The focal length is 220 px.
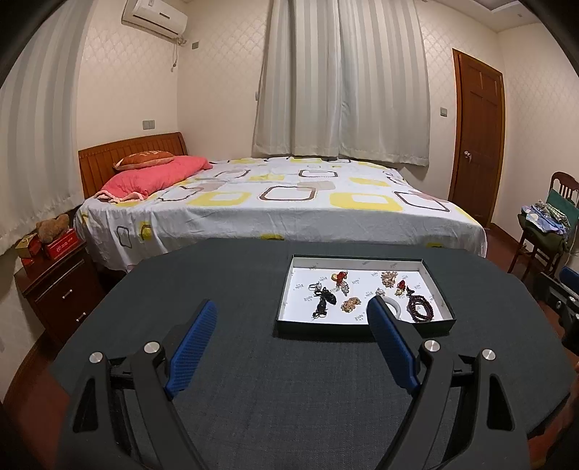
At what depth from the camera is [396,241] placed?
680 mm

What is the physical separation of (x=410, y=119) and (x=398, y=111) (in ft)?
0.434

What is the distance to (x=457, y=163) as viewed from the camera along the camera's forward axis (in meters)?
1.710

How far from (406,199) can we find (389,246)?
0.298m

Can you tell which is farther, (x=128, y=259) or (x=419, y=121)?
(x=419, y=121)

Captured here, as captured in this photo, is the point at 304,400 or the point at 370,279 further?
the point at 370,279

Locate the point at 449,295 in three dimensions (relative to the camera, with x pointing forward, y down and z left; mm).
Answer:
(414, 123, -367)

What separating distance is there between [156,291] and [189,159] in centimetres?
136.1

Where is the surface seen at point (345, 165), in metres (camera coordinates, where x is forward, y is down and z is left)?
(1.622, -0.602, -0.412)

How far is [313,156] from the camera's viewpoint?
1.914 m

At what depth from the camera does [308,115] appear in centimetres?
171.1

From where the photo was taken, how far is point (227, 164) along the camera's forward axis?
1.779m

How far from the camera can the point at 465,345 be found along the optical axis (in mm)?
281

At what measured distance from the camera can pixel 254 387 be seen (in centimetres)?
26.4

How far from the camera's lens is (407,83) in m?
1.425

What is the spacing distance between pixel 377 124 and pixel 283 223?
155.3cm

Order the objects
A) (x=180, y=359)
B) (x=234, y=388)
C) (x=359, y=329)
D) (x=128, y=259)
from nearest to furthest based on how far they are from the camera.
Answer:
(x=180, y=359) → (x=234, y=388) → (x=359, y=329) → (x=128, y=259)

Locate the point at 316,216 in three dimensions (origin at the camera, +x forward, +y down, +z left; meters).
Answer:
(0.704, -0.086, -0.078)

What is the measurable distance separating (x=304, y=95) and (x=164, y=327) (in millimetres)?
1953

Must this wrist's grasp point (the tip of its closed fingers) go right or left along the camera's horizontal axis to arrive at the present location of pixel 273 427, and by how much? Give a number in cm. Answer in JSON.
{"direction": "left", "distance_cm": 2.4}

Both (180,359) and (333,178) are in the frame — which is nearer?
(180,359)

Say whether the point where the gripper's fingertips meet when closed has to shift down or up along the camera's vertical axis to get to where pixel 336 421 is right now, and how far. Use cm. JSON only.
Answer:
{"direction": "down", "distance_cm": 19.5}

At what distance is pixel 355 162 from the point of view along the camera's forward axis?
179.2 centimetres

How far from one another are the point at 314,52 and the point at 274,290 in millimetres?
2046

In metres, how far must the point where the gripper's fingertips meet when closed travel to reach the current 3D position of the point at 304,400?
0.213

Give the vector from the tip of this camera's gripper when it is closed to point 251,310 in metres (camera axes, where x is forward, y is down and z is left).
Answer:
(0.277, 0.096, 0.078)

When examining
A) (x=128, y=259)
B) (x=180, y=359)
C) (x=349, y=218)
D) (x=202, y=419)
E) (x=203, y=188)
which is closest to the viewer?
(x=180, y=359)
